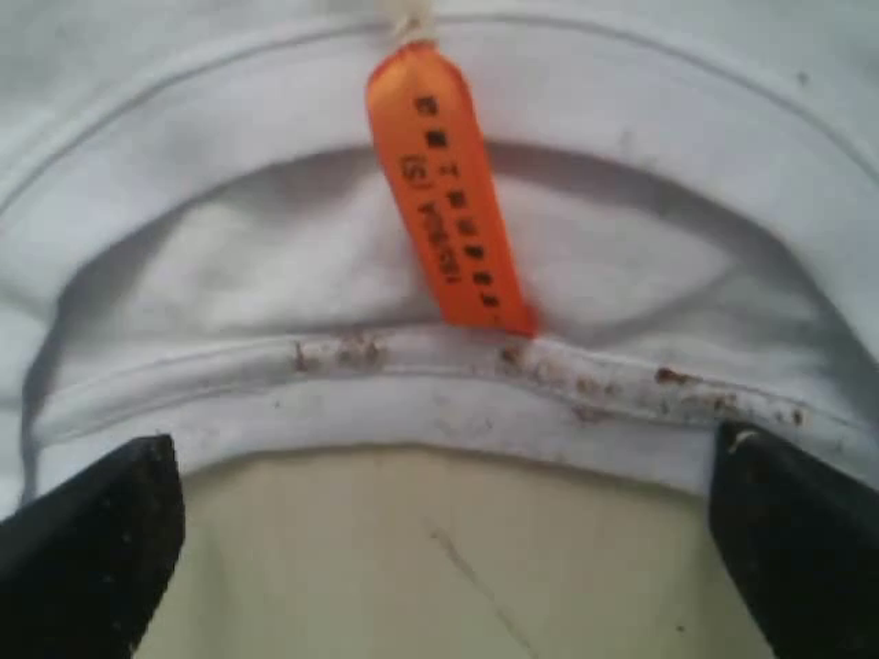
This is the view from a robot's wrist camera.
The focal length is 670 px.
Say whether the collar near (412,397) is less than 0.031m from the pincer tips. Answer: yes
